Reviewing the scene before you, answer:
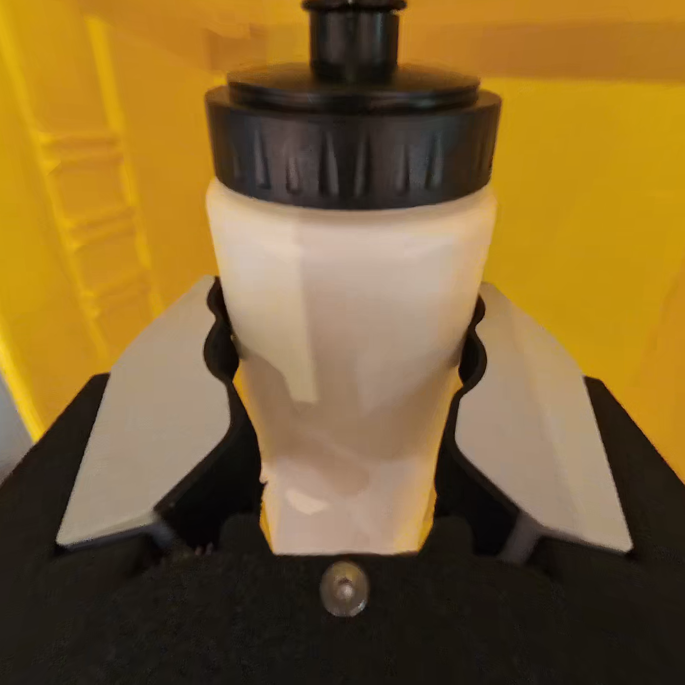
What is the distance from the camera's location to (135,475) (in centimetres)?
6.8

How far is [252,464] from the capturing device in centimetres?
7.9

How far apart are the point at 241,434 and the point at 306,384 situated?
26 millimetres

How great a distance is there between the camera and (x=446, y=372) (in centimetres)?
10.6

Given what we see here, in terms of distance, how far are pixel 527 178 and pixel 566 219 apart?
0.021 metres

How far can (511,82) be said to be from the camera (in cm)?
12.7

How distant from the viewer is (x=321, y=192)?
0.068 metres

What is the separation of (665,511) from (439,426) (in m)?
0.063

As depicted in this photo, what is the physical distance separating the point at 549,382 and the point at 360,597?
0.193 ft

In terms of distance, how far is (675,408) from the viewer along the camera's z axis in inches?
5.53

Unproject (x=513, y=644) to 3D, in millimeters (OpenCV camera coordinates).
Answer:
(19, 34, 47)

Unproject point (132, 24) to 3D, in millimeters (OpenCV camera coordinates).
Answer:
(-65, -98, 117)

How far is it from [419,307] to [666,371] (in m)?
0.122

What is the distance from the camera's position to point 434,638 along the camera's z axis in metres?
0.048

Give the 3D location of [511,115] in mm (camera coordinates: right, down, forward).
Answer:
(59, -79, 132)

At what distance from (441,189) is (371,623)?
66 mm

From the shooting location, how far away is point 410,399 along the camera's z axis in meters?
0.103

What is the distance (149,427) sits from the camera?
0.076 metres
